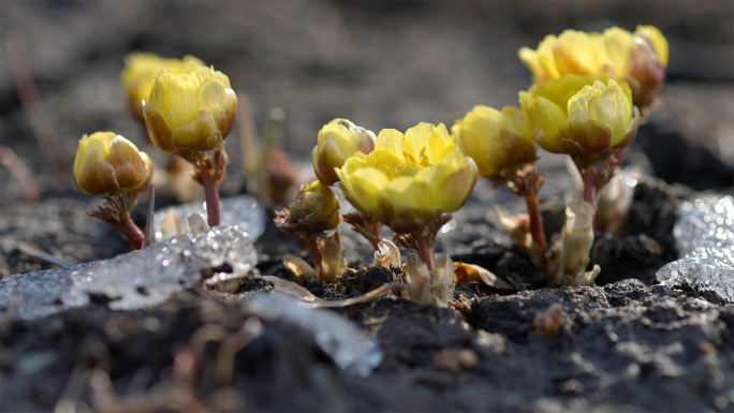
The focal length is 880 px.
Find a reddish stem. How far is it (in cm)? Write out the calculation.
Pixel: (536, 221)
Edges: (530, 194), (544, 255)
Apparent size = sqrt((544 - 530)**2 + (255 - 194)**2) = 63 px
Physical size ~ 1.7 cm
Depth = focal length * physical size / apparent size = 880 * 1.7 / 63 = 23.7 cm
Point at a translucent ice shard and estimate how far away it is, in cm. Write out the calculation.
Pixel: (323, 330)
Edges: (253, 296), (381, 360)
Apparent size = sqrt((381 - 253)**2 + (360 - 296)**2) = 143 px
Physical size ~ 2.8 cm
Depth = focal length * physical size / apparent size = 880 * 2.8 / 143 = 17.2 cm
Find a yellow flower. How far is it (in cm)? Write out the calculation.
Pixel: (604, 58)
Edges: (518, 53), (666, 62)
Apparent size = sqrt((666 - 518)**2 + (62 - 53)**2) = 148 px
Physical size ~ 3.8 cm
Depth = focal length * physical size / apparent size = 880 * 3.8 / 148 = 22.6 cm
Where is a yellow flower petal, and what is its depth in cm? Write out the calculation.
Pixel: (613, 112)
Edges: (606, 88), (620, 141)
Apparent size = sqrt((620 - 606)**2 + (141 - 88)**2) = 55 px
Physical size ~ 1.2 cm
Depth = focal length * physical size / apparent size = 880 * 1.2 / 55 = 19.2 cm
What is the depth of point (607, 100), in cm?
19.8
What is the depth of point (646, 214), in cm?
25.9
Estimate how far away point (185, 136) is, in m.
0.202
